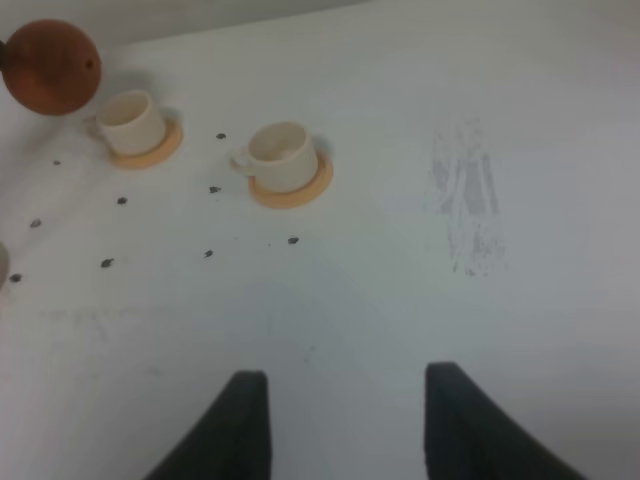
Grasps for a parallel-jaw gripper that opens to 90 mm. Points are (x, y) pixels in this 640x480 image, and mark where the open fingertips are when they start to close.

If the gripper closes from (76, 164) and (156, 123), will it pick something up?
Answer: No

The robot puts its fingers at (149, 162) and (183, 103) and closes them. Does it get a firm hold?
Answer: No

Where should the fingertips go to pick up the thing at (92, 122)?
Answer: [[94, 158], [175, 110]]

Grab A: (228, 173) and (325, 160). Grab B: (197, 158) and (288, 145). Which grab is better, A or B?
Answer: A

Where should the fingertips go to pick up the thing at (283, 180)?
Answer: [[235, 189], [324, 139]]

